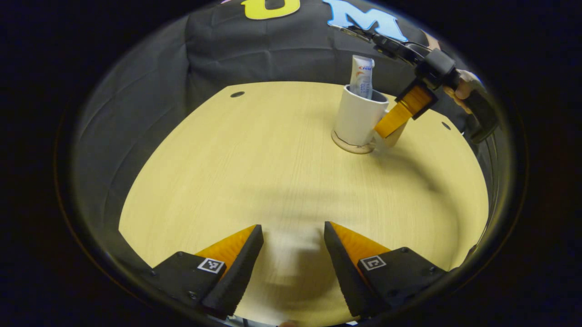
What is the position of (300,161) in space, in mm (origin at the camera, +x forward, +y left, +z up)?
(241, -17, 11)

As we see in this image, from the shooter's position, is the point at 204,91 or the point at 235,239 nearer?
the point at 235,239

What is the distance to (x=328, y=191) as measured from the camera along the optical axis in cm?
20.3

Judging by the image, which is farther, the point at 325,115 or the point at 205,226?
the point at 325,115

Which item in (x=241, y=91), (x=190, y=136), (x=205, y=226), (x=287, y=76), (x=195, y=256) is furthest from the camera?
(x=287, y=76)

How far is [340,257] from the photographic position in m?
0.083

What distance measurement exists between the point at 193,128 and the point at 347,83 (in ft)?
2.213

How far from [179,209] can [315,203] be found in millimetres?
225

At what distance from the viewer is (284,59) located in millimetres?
522

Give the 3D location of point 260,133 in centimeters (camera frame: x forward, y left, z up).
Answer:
(29.3, 6.3, 7.9)

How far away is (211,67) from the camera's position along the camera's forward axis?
22.80 inches

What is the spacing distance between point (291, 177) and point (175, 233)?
0.224m

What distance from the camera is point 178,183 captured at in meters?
0.220

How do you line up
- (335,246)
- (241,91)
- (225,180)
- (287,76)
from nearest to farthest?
(335,246) → (225,180) → (241,91) → (287,76)

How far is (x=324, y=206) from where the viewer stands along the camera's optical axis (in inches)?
7.38

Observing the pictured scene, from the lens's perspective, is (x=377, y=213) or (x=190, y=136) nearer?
(x=377, y=213)

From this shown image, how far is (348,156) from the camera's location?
0.243m

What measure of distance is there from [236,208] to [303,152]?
152 millimetres

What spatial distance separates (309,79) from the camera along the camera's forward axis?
22.80 inches

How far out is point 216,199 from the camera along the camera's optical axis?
20.0 cm

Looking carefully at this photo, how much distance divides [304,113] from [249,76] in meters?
0.544

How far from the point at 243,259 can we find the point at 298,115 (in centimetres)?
33.8

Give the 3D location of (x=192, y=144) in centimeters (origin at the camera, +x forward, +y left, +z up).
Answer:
(29.0, 23.5, 6.1)
